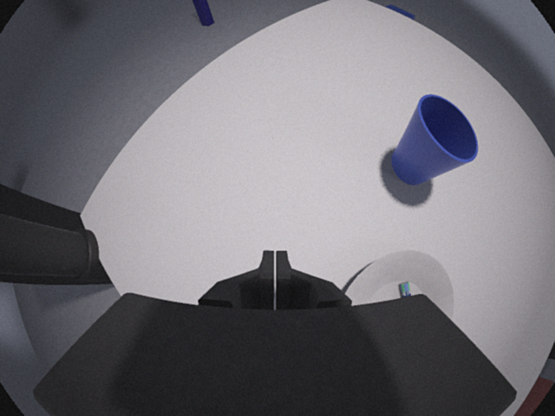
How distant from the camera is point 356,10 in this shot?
339 mm

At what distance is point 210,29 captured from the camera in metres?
1.717

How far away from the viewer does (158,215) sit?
236mm

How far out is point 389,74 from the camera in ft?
0.868

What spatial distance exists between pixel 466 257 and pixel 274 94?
36.0cm

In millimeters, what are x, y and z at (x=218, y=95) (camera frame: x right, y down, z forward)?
(-93, -176, 276)

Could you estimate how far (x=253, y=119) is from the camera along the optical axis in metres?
0.257

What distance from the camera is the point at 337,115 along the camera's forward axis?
248 mm

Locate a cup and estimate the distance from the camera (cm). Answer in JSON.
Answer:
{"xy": [424, 151], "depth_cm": 14.8}

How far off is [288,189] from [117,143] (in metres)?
1.938

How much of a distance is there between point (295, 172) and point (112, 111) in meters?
2.452

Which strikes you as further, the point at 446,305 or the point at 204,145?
the point at 204,145

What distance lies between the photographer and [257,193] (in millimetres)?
231

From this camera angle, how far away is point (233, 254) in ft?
0.709

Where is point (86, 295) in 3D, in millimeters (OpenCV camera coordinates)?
(-1618, 737, 1065)

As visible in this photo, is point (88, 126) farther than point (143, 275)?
Yes

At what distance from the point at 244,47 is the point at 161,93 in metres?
1.704

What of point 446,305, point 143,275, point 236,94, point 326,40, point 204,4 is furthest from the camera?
point 204,4
